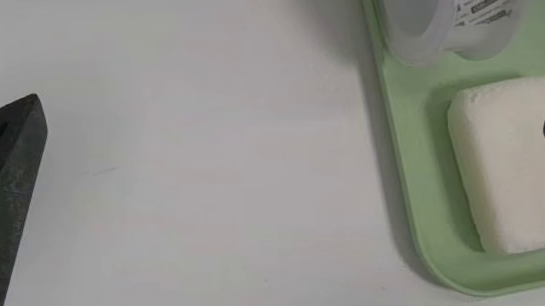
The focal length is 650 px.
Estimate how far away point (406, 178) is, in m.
0.33
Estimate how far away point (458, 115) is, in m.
0.33
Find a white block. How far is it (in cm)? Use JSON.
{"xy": [520, 202], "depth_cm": 31.4}
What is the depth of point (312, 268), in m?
0.33
